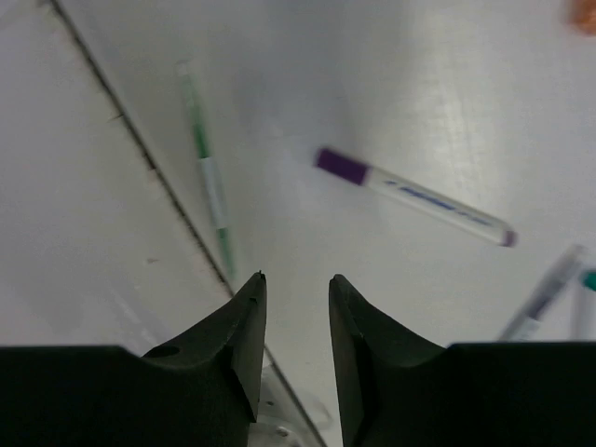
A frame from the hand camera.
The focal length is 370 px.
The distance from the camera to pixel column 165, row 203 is 10 inches.
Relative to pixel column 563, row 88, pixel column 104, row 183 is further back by 3 inches.
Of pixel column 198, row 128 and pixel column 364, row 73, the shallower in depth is pixel column 364, row 73.
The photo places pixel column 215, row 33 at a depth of 7 inches.
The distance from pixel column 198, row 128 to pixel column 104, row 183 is 3 inches.
